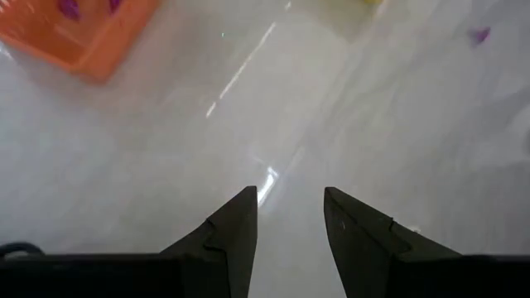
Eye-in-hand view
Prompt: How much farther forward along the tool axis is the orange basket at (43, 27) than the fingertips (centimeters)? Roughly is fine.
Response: Around 15 centimeters

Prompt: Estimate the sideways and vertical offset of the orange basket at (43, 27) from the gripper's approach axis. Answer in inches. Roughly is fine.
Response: Left by 8 inches, up by 3 inches

